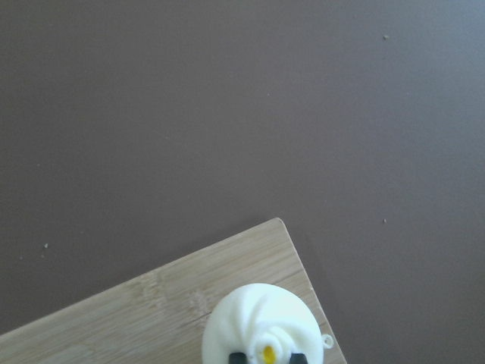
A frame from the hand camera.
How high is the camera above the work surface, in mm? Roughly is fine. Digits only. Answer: 225
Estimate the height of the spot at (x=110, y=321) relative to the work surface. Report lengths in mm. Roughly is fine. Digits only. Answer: 18
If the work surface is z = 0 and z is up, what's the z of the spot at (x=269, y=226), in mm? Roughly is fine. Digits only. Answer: 16
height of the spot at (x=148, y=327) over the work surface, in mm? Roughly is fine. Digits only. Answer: 18
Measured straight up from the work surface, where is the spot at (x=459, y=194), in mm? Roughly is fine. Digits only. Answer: 0
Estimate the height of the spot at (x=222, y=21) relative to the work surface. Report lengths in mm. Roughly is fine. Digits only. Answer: 0
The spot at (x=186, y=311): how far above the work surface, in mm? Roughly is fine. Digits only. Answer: 18
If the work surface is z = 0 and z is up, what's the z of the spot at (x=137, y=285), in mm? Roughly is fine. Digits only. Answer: 17
